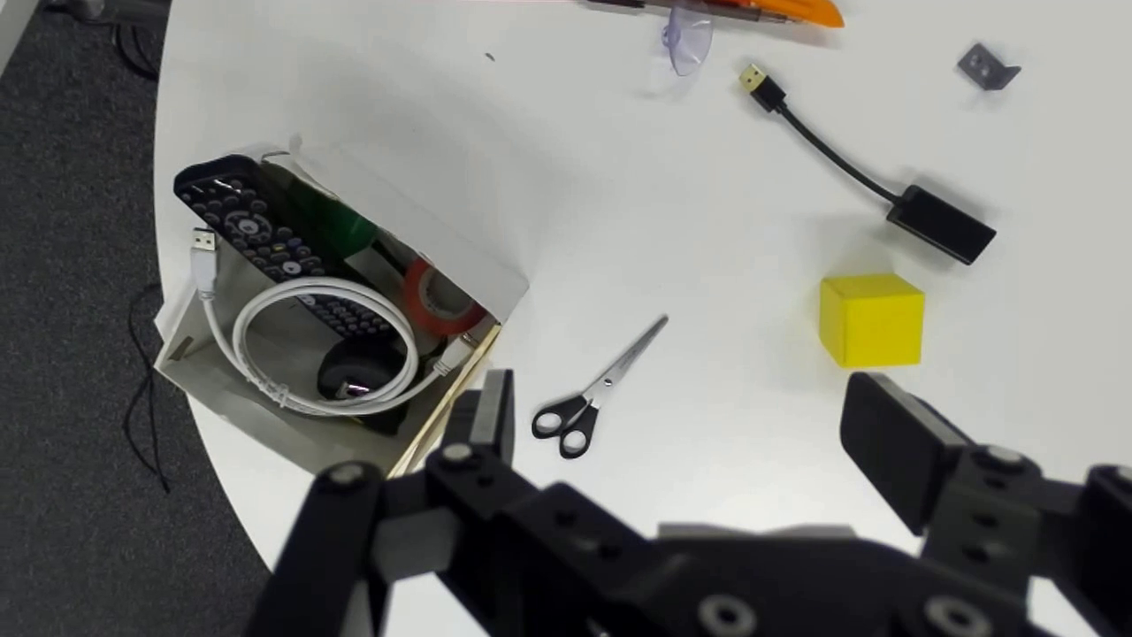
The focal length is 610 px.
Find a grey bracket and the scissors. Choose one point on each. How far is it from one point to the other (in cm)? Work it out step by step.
Grey bracket: pixel (984, 67), depth ≈ 37.8 cm
Scissors: pixel (608, 381), depth ≈ 48.2 cm
Offset across the image ≈ 30.7 cm
Depth offset = 48.2 − 37.8 = 10.4 cm
Distance = √(offset across the image² + depth offset²) = √(30.7² + 10.4²) = 32.4 cm
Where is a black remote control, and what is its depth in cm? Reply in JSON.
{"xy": [242, 218], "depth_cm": 34.5}
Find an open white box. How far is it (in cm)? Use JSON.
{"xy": [416, 226], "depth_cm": 40.6}
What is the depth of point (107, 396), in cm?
148.3
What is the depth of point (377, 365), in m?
0.448
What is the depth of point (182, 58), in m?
0.443
